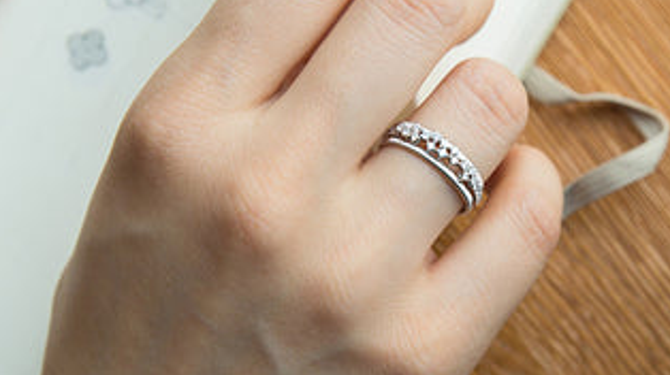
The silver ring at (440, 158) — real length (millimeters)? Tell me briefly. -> Around 19 mm long.
